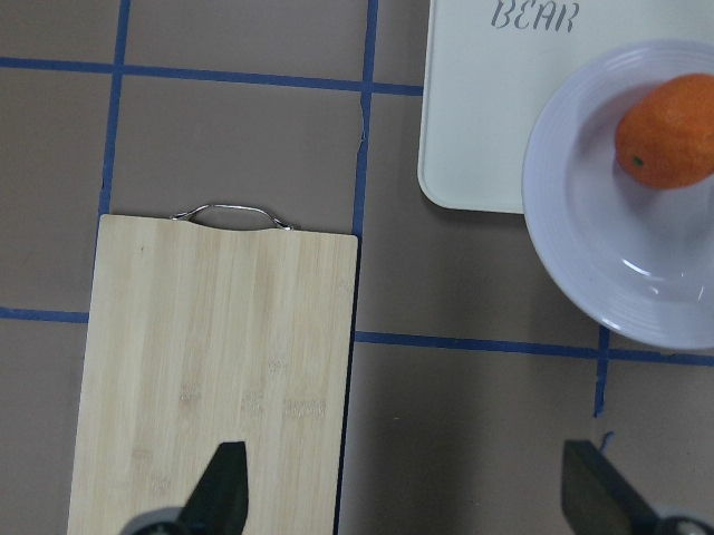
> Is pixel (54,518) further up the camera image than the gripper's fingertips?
no
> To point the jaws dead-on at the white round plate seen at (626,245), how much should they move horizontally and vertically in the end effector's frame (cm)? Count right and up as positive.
[19.2, 5.0]
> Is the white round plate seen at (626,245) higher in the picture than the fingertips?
yes
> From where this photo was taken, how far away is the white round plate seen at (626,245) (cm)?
39.7
